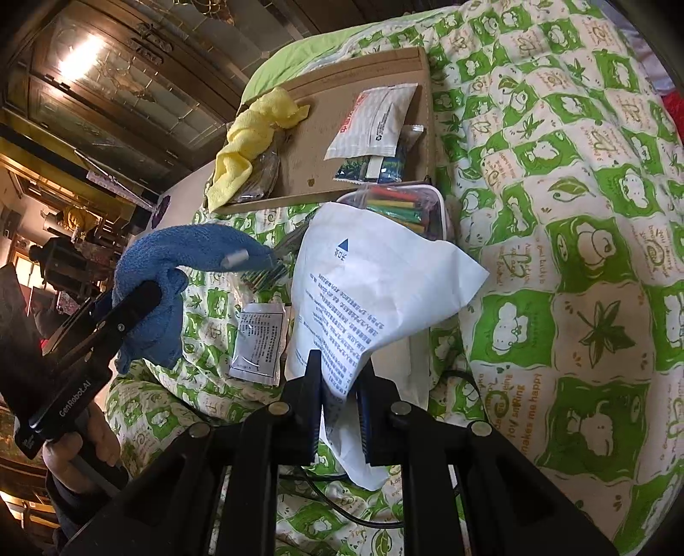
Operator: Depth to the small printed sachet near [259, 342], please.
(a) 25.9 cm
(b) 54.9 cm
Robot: (a) 25.9 cm
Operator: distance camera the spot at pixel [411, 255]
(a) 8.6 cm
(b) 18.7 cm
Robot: (a) 8.6 cm
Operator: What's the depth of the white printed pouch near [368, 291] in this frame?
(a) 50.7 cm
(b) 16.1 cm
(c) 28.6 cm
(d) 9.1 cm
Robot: (d) 9.1 cm
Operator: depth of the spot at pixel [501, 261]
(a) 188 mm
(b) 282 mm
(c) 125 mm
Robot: (c) 125 mm
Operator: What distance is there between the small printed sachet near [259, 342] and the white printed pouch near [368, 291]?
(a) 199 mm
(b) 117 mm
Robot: (a) 199 mm
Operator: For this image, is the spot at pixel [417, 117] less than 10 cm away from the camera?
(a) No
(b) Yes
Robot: (a) No
